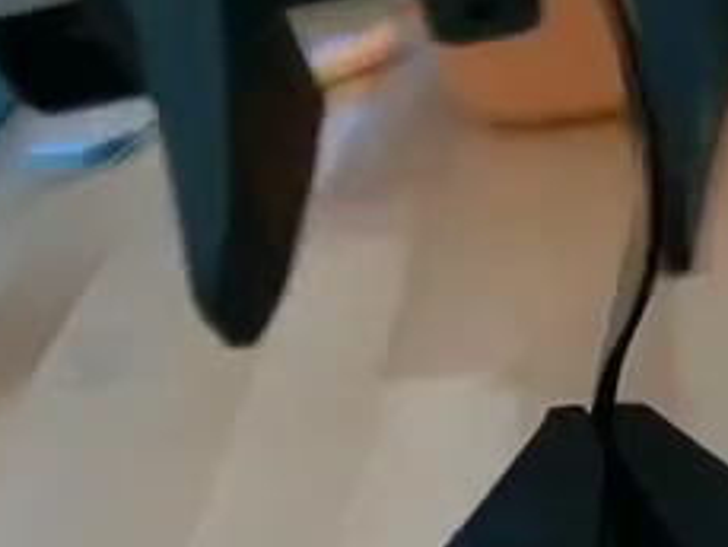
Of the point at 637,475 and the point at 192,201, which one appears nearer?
the point at 637,475

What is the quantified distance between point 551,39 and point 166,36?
0.260 metres

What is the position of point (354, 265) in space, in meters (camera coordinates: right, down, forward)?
(-0.002, -0.003, 0.385)

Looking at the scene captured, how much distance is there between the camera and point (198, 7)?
0.142m

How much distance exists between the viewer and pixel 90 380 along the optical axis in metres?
0.383

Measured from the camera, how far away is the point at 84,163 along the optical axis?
516 millimetres

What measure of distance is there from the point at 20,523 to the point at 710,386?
21.6cm

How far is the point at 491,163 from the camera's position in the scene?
40.9cm

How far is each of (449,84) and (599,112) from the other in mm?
87

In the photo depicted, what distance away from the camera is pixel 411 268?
1.227 feet

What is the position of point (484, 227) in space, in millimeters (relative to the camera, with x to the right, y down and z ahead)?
(46, -17, 378)

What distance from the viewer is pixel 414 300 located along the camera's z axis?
35.9cm

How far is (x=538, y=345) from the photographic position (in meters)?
0.322

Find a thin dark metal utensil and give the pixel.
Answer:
[634, 306]

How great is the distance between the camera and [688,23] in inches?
4.45

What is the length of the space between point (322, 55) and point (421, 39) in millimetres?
49

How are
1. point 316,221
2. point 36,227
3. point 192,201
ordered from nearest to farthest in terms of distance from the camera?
point 192,201 < point 316,221 < point 36,227

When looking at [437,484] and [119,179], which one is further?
[119,179]
